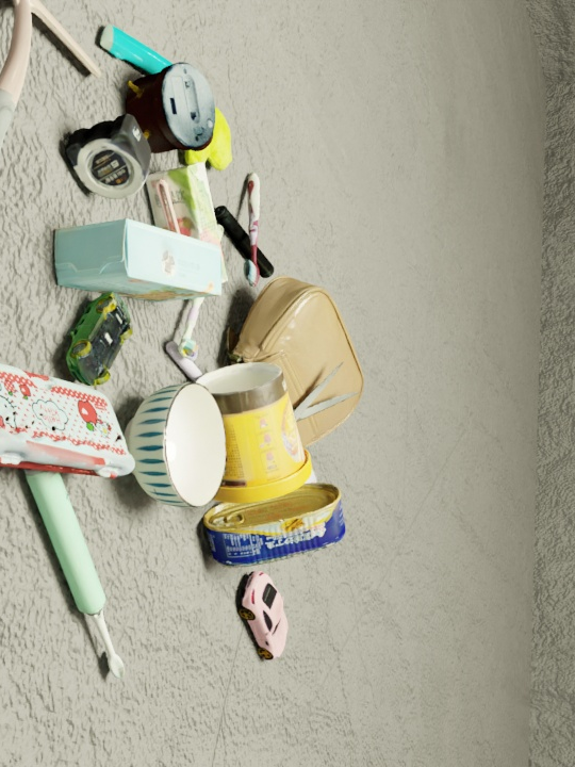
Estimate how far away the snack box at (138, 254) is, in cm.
88.4
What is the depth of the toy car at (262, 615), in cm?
112.8
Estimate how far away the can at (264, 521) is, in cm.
103.9
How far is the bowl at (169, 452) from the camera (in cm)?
91.5
